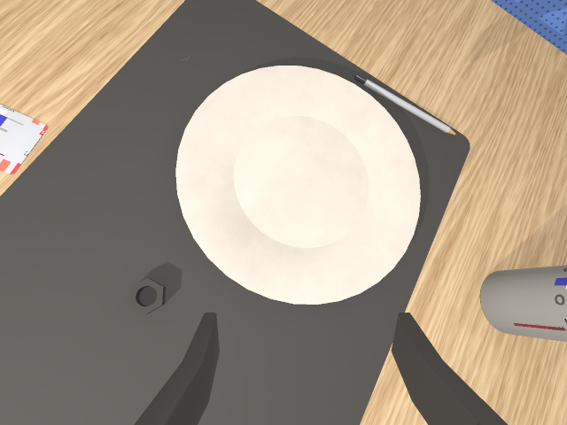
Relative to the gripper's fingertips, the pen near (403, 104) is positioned 13.8 cm to the right, 4.7 cm up and 31.4 cm forward.
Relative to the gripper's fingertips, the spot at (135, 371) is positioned 12.7 cm to the left, 14.5 cm down and 11.0 cm forward.
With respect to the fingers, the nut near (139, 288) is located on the left.
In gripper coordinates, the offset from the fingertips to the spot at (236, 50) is 5.5 cm to the left, 10.3 cm up and 31.7 cm forward.
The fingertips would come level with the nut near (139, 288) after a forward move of 13.9 cm.
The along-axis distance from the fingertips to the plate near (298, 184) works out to 23.1 cm.
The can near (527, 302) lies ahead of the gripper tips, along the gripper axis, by 14.7 cm.
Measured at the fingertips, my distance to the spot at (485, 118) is 42.2 cm.
